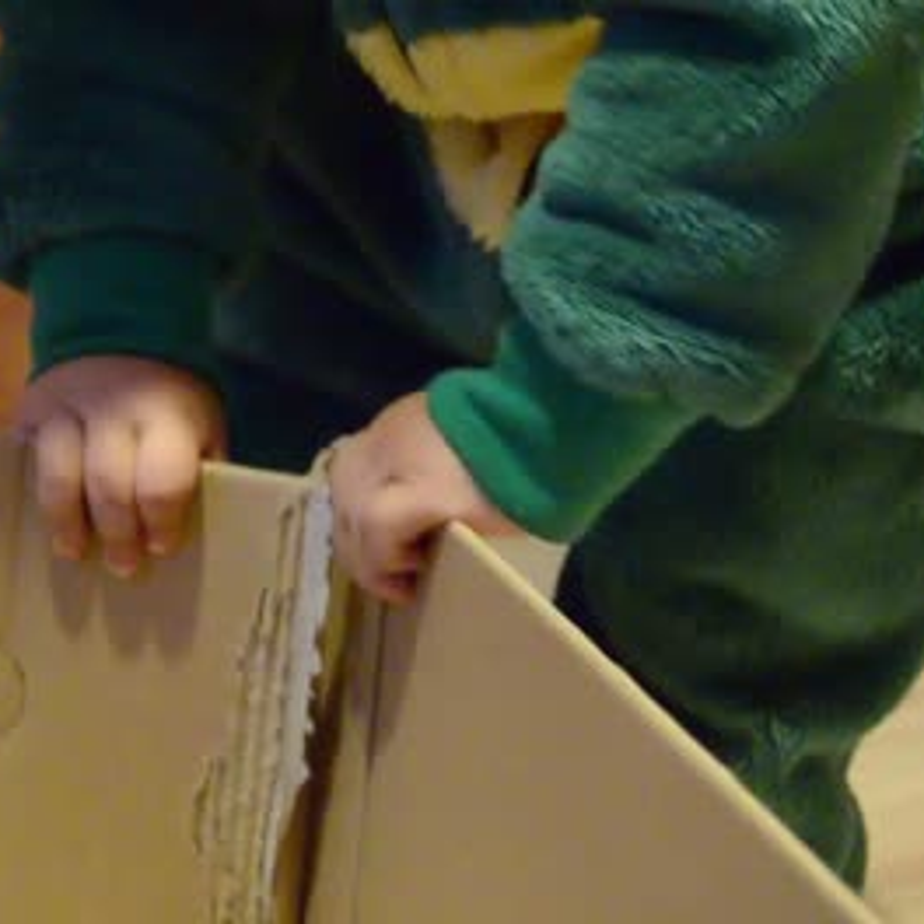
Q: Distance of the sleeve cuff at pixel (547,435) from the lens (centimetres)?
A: 101.5 centimetres
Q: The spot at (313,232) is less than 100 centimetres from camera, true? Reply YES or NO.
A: NO
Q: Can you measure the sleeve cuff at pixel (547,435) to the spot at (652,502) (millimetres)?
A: 135 millimetres
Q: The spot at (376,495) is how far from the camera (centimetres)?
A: 102.9 centimetres
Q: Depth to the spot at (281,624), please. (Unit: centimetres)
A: 107.6 centimetres
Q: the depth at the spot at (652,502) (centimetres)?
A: 114.0 centimetres
